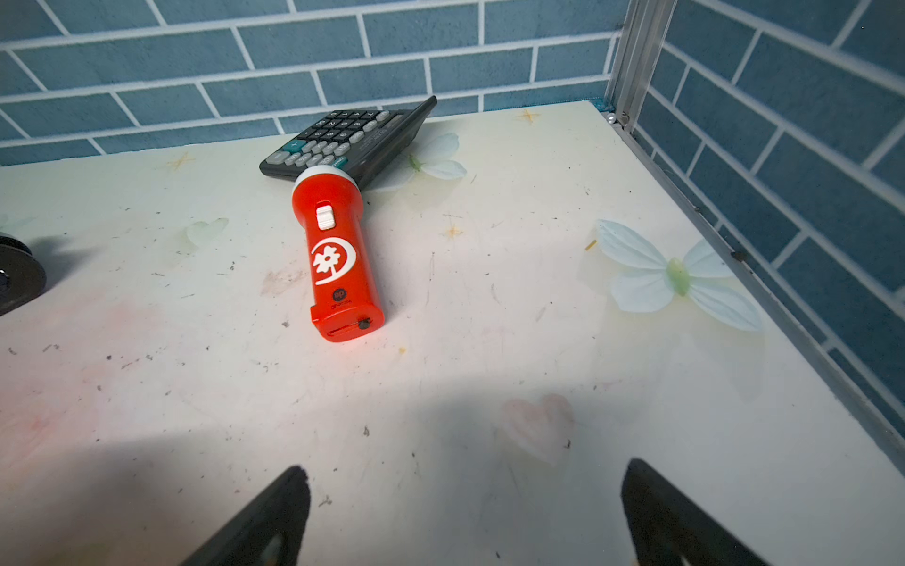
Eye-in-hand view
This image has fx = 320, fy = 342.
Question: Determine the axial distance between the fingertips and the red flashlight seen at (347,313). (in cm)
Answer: 8.9

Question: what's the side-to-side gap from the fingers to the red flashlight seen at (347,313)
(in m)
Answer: left 0.061

